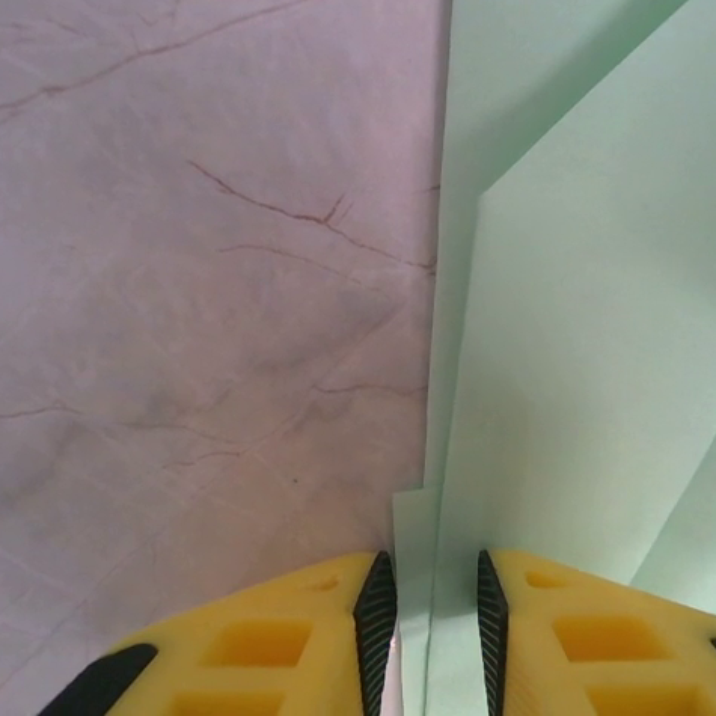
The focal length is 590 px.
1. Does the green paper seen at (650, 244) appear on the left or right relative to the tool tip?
Right
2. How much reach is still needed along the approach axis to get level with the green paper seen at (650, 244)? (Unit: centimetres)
1.3 centimetres
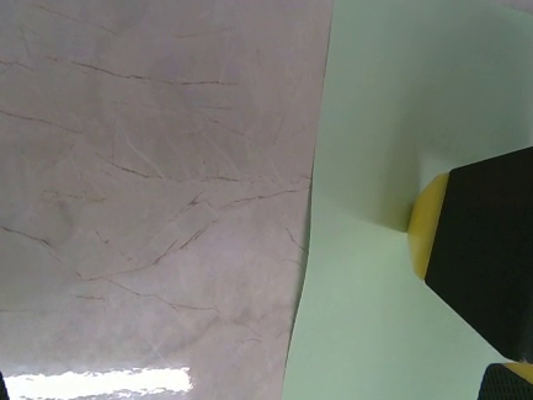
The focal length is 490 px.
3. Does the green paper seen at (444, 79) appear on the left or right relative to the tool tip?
Right
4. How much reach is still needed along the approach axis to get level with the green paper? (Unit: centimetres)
11.7 centimetres
